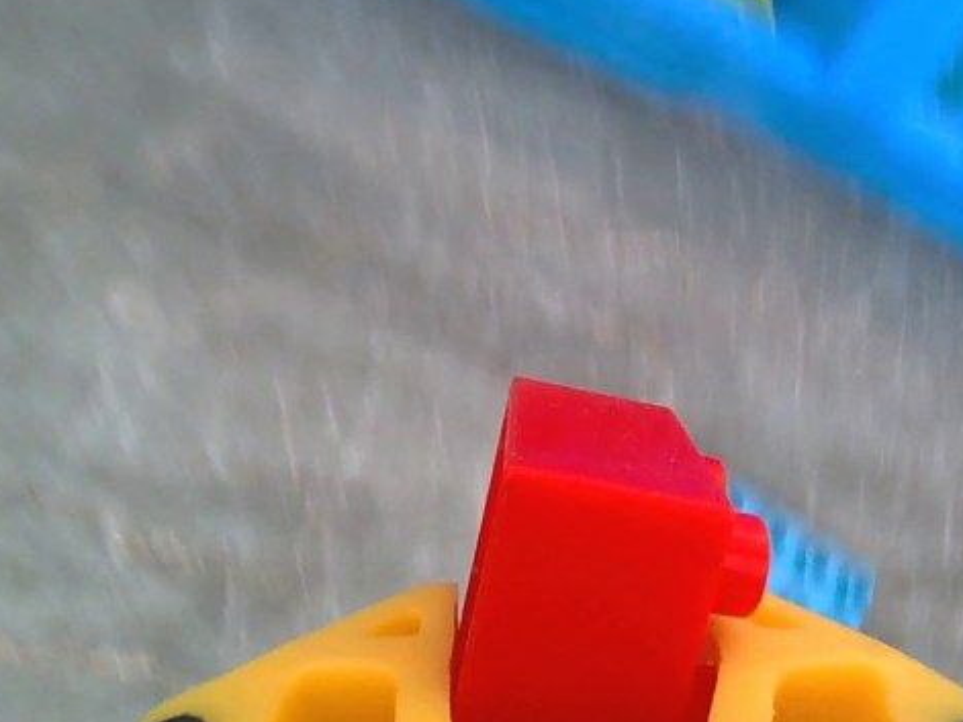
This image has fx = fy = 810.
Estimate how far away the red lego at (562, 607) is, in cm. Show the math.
True size ≈ 2.0 cm
Opposite edges: (468, 587), (706, 639)
Size in the image = sqrt((706 - 468)^2 + (639 - 587)^2) = 244 px
Distance = focal length * true size / size in the image = 810 * 2.0 / 244 = 6.6 cm
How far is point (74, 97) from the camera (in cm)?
20.8
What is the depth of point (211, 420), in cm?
20.4
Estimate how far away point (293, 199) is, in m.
0.222
